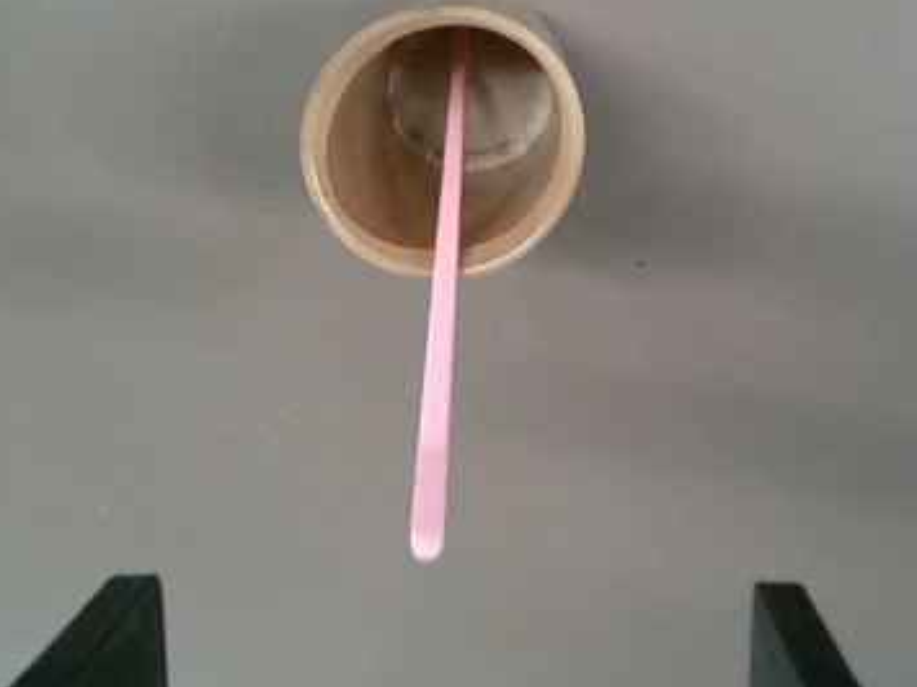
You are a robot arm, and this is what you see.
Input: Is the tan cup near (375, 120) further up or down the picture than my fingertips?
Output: up
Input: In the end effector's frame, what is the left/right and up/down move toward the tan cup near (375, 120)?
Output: 4.6 cm to the left, 8.0 cm up
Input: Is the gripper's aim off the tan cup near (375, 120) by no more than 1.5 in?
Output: nope
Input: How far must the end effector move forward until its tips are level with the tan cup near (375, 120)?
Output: 22.2 cm
